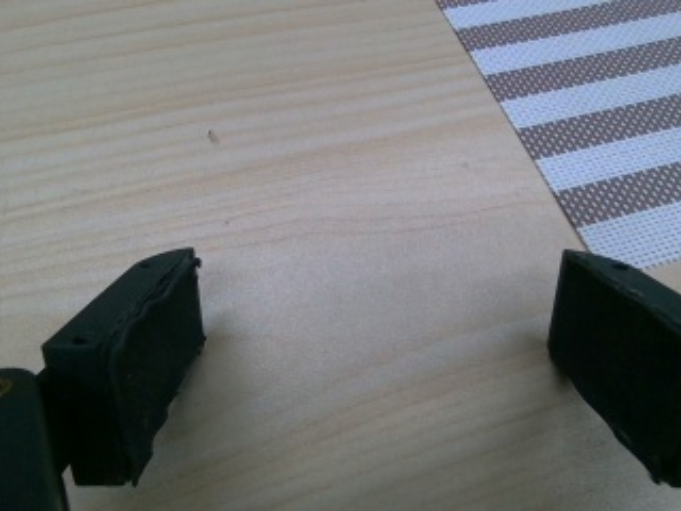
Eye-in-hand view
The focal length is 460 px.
- What depth would a depth sensor at the camera report for point (150, 33)? Use centimetres. Round it. Just the number.
= 15
- What distance is point (511, 448) from the camera at? Use centimetres. Round it. Just the number.
= 9
- quick q: point (220, 343) farther from cam than point (60, 43)?
= no
